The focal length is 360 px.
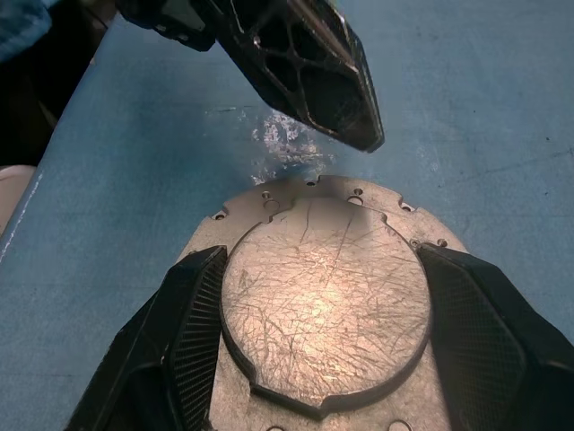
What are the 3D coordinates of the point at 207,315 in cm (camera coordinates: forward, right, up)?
(8.1, -1.7, -2.3)

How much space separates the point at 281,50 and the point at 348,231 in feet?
0.17

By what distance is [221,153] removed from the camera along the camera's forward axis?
0.582 ft

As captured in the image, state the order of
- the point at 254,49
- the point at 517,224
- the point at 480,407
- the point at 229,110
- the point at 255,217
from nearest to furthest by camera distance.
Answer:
1. the point at 480,407
2. the point at 254,49
3. the point at 255,217
4. the point at 517,224
5. the point at 229,110

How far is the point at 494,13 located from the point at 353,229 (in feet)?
0.75

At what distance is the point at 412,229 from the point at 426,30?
183mm

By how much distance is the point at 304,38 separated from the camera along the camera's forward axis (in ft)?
0.28

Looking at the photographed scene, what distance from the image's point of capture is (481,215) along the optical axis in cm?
15.8

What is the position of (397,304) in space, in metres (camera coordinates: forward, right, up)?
(0.088, 0.028, -0.022)

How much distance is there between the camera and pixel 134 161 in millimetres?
176

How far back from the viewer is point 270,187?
12.1cm

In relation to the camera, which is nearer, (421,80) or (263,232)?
(263,232)

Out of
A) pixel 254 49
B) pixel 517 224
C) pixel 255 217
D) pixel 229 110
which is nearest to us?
pixel 254 49

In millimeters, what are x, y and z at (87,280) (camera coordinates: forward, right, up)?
(143, -80, -26)

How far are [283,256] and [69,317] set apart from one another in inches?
3.74

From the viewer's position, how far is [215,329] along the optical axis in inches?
3.34

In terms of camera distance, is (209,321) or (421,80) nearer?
(209,321)

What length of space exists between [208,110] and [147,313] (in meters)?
0.14

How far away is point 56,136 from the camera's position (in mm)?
192

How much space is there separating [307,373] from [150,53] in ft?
0.73

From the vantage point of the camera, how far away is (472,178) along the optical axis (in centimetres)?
16.8

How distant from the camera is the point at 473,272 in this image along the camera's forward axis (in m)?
0.08

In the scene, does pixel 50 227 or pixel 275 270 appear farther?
pixel 50 227
